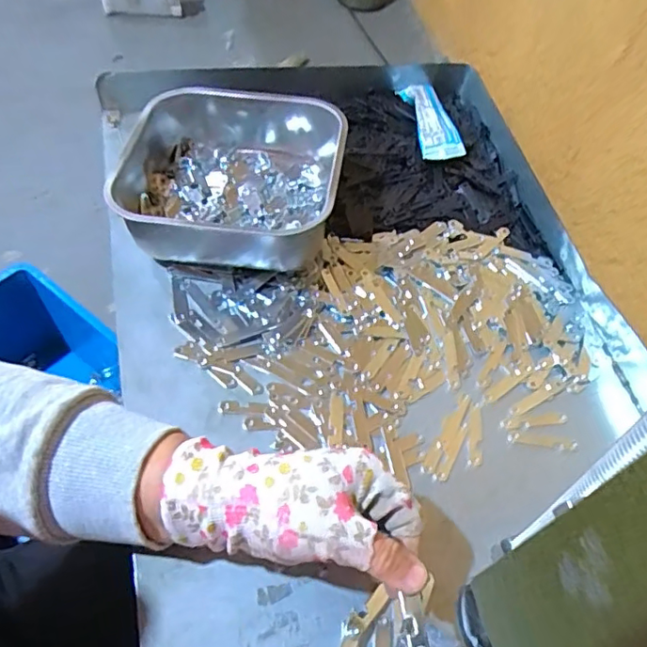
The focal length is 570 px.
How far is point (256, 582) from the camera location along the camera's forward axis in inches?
13.42

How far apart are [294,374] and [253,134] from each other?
0.835 feet

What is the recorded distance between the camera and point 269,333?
0.45m

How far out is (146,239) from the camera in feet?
1.51

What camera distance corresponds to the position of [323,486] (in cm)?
28.4

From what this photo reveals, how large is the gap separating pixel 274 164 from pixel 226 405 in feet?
0.84

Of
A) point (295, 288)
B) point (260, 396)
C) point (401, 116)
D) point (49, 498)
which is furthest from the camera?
point (401, 116)

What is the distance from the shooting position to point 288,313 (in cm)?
46.7

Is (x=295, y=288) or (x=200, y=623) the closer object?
(x=200, y=623)

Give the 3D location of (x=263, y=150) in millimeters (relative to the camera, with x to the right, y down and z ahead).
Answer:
(-55, -158, 557)

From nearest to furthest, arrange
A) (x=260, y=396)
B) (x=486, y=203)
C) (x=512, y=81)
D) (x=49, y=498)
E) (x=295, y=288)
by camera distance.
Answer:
(x=49, y=498)
(x=260, y=396)
(x=295, y=288)
(x=486, y=203)
(x=512, y=81)

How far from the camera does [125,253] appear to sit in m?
0.50

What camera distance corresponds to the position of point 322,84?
60.9 centimetres

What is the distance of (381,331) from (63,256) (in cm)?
146.8

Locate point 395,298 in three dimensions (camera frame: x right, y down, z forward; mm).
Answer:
(61, -19, 488)

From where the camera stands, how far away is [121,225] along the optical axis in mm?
494

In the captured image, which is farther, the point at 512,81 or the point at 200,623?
the point at 512,81

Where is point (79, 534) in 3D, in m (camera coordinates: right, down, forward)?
(-0.138, 0.120, 0.313)

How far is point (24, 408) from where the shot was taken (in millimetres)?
308

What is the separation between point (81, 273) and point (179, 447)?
1.54 m

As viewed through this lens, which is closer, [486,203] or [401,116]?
[486,203]

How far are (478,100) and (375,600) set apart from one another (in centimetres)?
53.7

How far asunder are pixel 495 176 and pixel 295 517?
435mm
